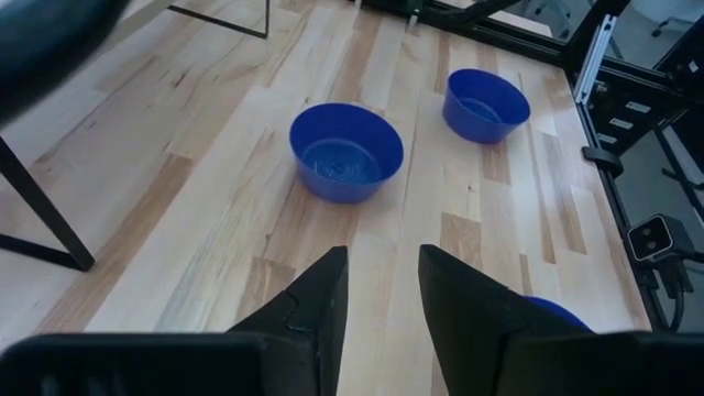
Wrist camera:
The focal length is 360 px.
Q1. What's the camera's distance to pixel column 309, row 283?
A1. Roughly 78 millimetres

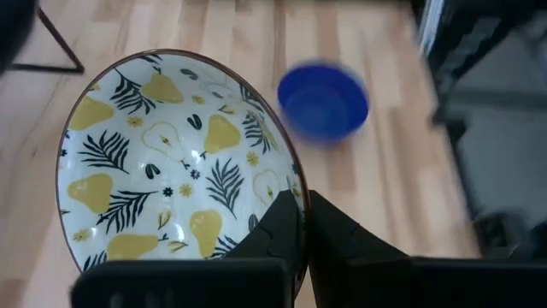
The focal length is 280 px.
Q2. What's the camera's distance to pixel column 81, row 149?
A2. Roughly 142 millimetres

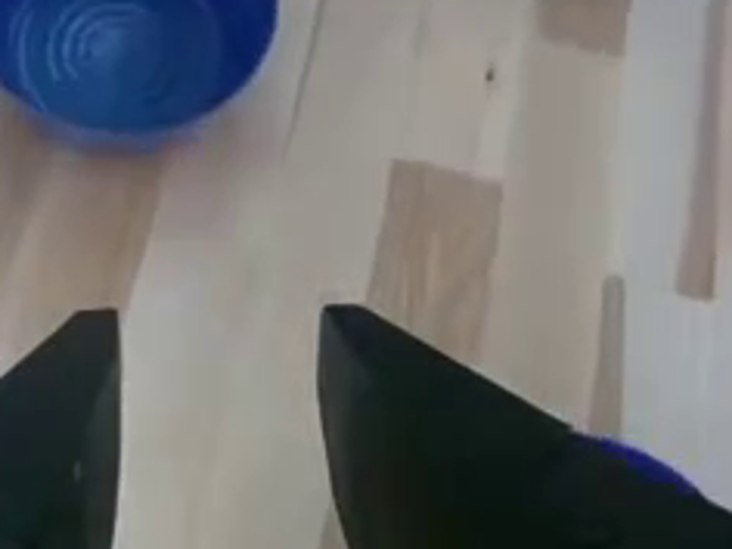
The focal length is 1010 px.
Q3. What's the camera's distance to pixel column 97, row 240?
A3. Roughly 388 millimetres

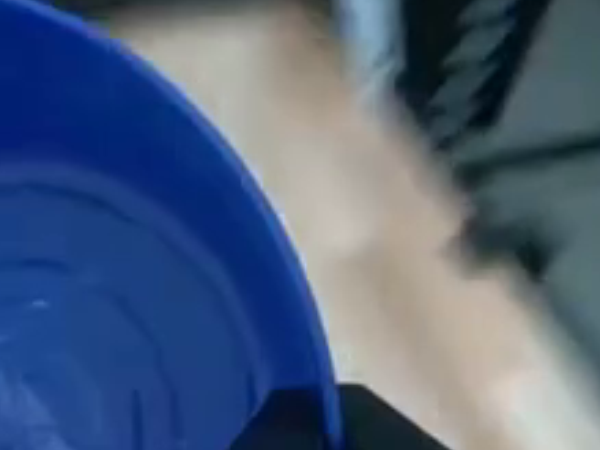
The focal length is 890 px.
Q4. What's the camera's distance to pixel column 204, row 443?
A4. Roughly 138 millimetres

